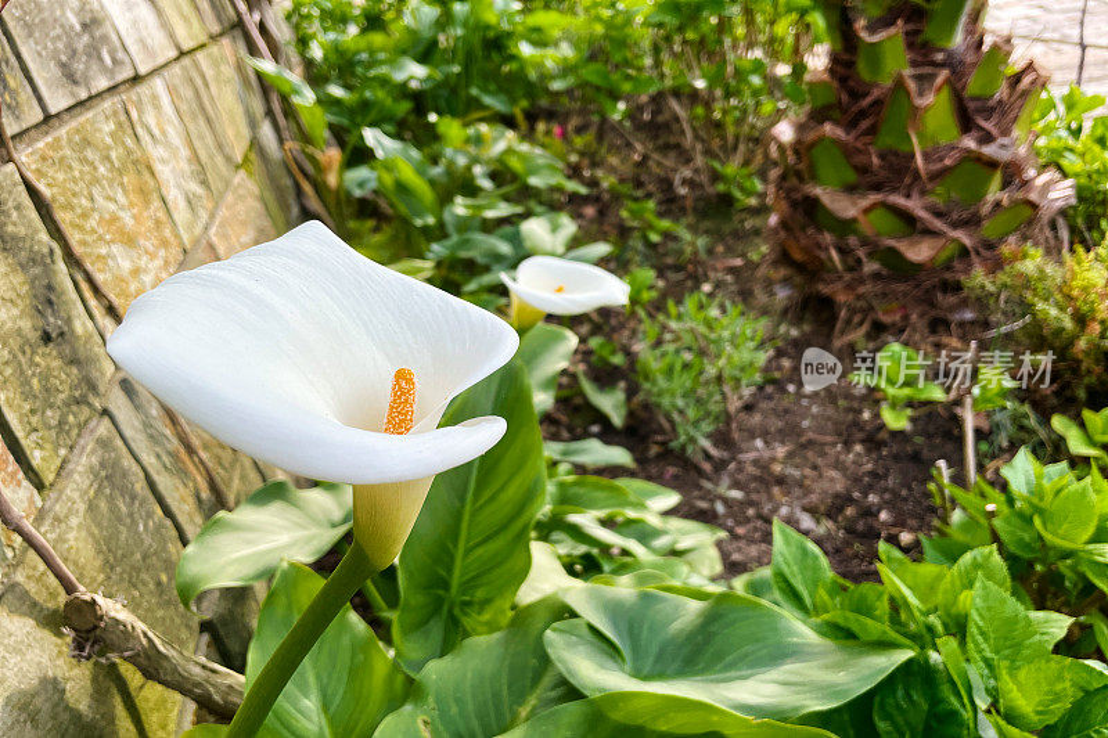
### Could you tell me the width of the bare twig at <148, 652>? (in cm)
About 1.8cm.

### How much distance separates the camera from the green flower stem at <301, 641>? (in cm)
About 37.9cm.

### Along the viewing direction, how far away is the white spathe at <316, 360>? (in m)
About 0.359m.

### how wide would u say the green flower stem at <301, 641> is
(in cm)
About 1.1cm.

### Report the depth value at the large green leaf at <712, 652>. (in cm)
About 46.5cm.

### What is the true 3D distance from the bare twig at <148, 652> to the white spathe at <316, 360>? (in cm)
About 20.6cm.

